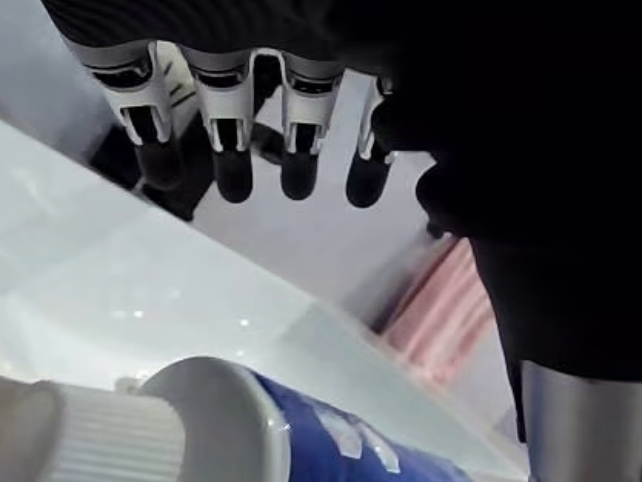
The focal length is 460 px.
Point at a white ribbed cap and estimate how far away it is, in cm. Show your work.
Position in the image: (88, 455)
Edges: (4, 443), (179, 467)
Size in the image = sqrt((179 - 4)^2 + (467 - 443)^2) = 177 px
Real size ≈ 3.2 cm
Distance = focal length * real size / size in the image = 460 * 3.2 / 177 = 8.3 cm
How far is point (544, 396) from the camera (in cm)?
7.6
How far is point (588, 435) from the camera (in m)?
0.07
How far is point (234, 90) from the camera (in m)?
0.19
